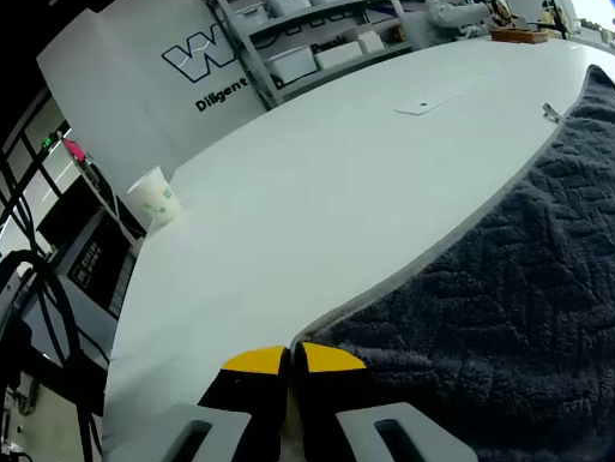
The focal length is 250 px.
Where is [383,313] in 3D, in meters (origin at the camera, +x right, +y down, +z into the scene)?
(0.037, 0.040, 0.114)

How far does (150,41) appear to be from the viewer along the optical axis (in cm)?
152.1

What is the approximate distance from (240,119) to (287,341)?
247.7 centimetres

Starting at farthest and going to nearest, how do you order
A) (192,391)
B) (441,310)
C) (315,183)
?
(315,183) > (192,391) > (441,310)

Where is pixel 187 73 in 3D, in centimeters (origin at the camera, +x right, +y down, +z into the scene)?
(-109.5, -148.5, 184.7)

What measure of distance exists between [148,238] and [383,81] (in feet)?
2.018

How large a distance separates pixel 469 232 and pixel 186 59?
2601mm

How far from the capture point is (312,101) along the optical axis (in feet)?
2.015

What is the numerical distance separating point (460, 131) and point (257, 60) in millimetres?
1823

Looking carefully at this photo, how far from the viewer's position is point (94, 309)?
4.015 ft

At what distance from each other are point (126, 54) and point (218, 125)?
4.140 feet

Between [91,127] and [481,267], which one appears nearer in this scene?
[481,267]

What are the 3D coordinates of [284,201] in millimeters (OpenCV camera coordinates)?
(-23, -30, 253)

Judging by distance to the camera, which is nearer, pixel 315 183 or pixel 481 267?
pixel 481 267

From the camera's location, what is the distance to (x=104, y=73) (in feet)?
4.711

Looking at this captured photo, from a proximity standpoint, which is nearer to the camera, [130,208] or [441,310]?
[441,310]

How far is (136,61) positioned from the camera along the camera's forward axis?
1.555 meters

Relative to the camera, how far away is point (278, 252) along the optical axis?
7.66 inches

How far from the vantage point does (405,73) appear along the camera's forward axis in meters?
0.515

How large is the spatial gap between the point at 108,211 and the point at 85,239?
41.0 cm

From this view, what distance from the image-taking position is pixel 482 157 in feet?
0.567

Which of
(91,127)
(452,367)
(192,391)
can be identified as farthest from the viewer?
(91,127)

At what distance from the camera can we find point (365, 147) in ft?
0.895
